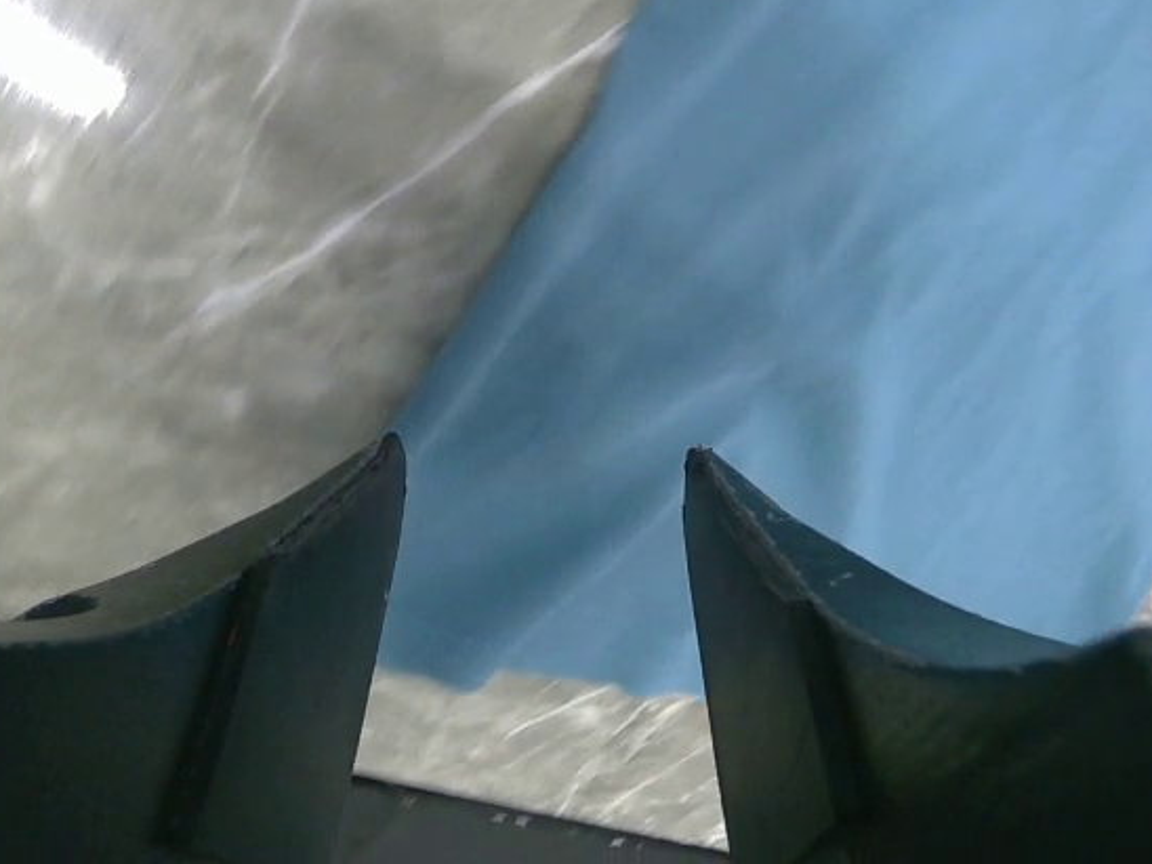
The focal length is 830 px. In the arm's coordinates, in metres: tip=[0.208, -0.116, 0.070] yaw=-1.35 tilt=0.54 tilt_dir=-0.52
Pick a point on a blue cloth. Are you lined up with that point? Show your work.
Blue cloth: at (888, 232)
Where the gripper would land: (457, 322)
Gap right in the picture ≈ 0.123 m
Gap up in the picture ≈ 0.010 m
Picture right, in the arm's axes = (cos(yaw), sin(yaw)) = (cos(-1.35), sin(-1.35)) = (0.219, -0.976)
Picture up, in the arm's axes = (-sin(yaw), cos(yaw)) = (0.976, 0.219)
Move = gap right · picture right + gap up · picture up = 0.123 · (0.219, -0.976) + 0.010 · (0.976, 0.219) = (0.037, -0.118) m
New position = tip + move = (0.208, -0.116) + (0.037, -0.118) = (0.245, -0.234) m
Distance to move = √(0.037² + (-0.118)²) = 0.124 m
Lined up (within 0.02 m)? 0.124 ≥ 0.02, so no
